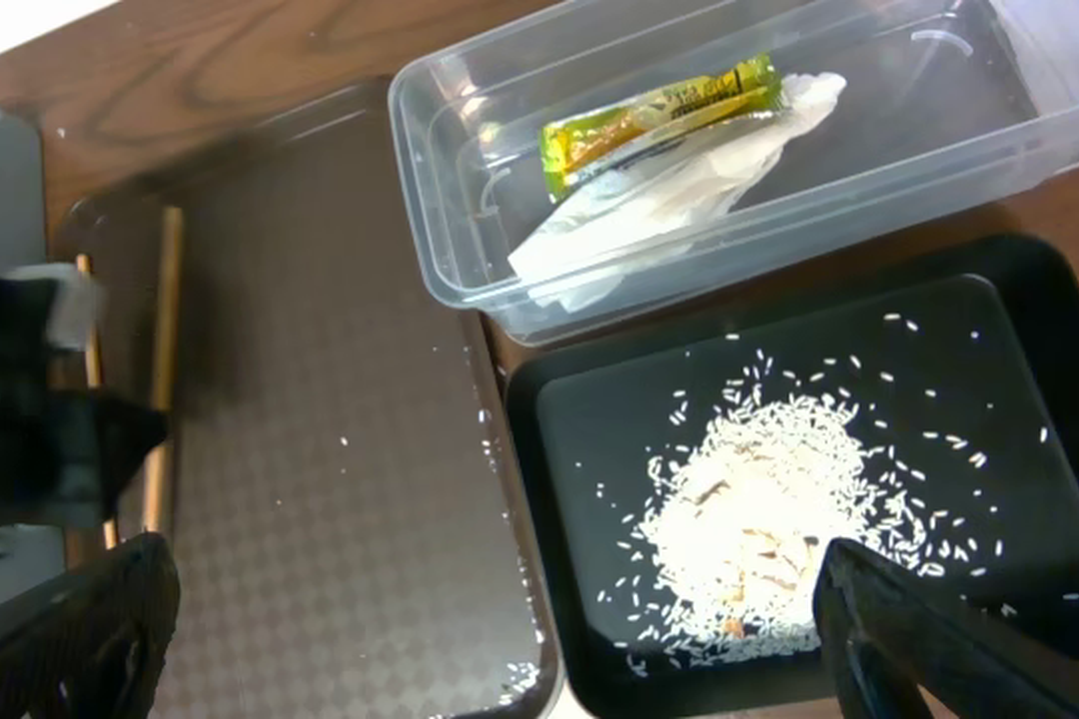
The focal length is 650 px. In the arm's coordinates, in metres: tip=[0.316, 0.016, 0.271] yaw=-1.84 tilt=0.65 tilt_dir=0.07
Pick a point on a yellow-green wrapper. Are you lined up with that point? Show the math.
Yellow-green wrapper: at (584, 136)
Spot straight below the gripper: (613, 509)
Error right in the picture ≈ -0.009 m
Error up in the picture ≈ 0.209 m
Picture right, in the arm's axes = (cos(yaw), sin(yaw)) = (cos(-1.84), sin(-1.84)) = (-0.266, -0.964)
Picture up, in the arm's axes = (-sin(yaw), cos(yaw)) = (0.964, -0.266)
Move = error right × picture right + error up × picture up = -0.009 × (-0.266, -0.964) + 0.209 × (0.964, -0.266) = (0.204, -0.047) m
Target = tip + move = (0.316, 0.016) + (0.204, -0.047) = (0.520, -0.031) m
Distance to move = √(0.204² + (-0.047)²) = 0.209 m
Lined up (within 0.02 m)? 0.209 ≥ 0.02, so no
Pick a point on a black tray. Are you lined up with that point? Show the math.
Black tray: at (1024, 378)
Spot straight below the gripper: (613, 509)
Error right in the picture ≈ 0.204 m
Error up in the picture ≈ 0.067 m
Picture right, in the arm's axes = (cos(yaw), sin(yaw)) = (cos(-1.84), sin(-1.84)) = (-0.266, -0.964)
Picture up, in the arm's axes = (-sin(yaw), cos(yaw)) = (0.964, -0.266)
Move = error right × picture right + error up × picture up = 0.204 × (-0.266, -0.964) + 0.067 × (0.964, -0.266) = (0.010, -0.214) m
Target = tip + move = (0.316, 0.016) + (0.010, -0.214) = (0.326, -0.198) m
Distance to move = √(0.010² + (-0.214)²) = 0.214 m
Lined up (within 0.02 m)? 0.214 ≥ 0.02, so no
